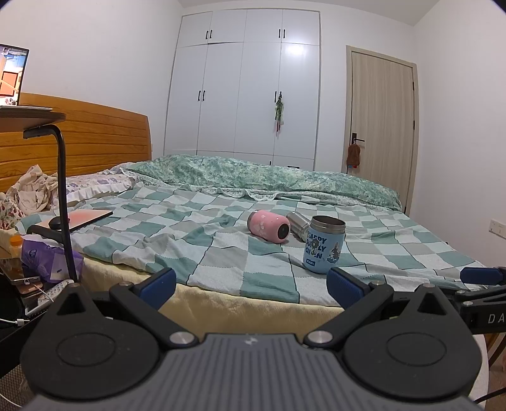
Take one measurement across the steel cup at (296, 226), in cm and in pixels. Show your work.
True size ~ 6.4 cm
Opposite edges: (292, 232), (305, 217)
Size in the image = sqrt((305 - 292)**2 + (232 - 217)**2) = 20 px
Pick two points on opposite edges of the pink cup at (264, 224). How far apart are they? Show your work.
True size ~ 13.2 cm
Opposite edges: (247, 219), (289, 233)
Size in the image = sqrt((289 - 247)**2 + (233 - 219)**2) = 44 px
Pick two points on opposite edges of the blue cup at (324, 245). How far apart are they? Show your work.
True size ~ 8.2 cm
Opposite edges: (305, 241), (342, 249)
Size in the image = sqrt((342 - 305)**2 + (249 - 241)**2) = 38 px
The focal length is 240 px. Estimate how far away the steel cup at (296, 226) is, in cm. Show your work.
Distance from the camera = focal length * true size / size in the image = 240 * 6.4 / 20 = 76.8 cm
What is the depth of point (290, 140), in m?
2.373
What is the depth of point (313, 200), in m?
1.213
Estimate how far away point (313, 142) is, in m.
2.342
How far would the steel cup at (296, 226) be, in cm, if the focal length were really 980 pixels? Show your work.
Distance from the camera = focal length * true size / size in the image = 980 * 6.4 / 20 = 313.6 cm
